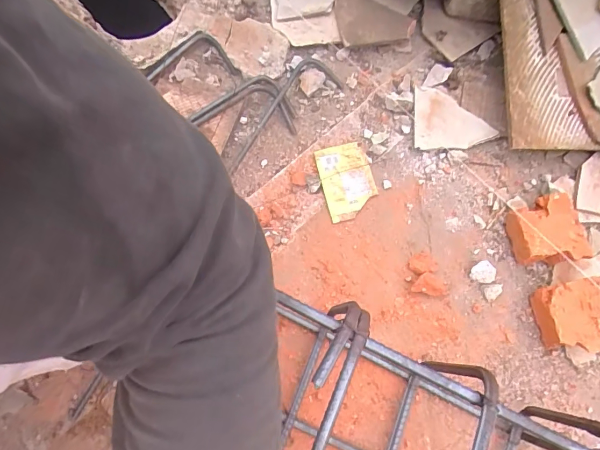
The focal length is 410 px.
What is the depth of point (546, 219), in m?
0.512
